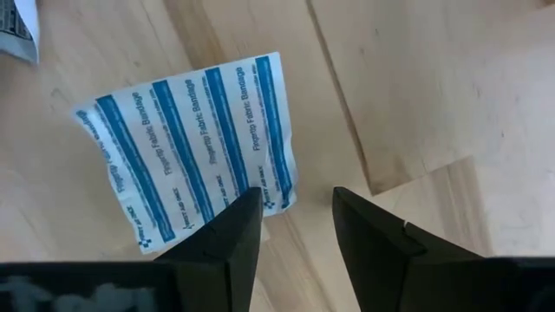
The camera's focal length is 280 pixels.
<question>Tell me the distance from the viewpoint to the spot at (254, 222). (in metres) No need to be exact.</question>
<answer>0.09 metres.</answer>
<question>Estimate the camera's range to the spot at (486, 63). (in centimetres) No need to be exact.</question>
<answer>10 centimetres.</answer>
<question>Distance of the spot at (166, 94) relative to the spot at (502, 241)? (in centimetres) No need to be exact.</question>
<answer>15 centimetres.</answer>
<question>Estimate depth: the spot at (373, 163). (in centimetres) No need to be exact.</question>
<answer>11 centimetres.</answer>
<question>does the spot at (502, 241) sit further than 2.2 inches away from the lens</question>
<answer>Yes.</answer>
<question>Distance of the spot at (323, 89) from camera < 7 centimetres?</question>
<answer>No.</answer>
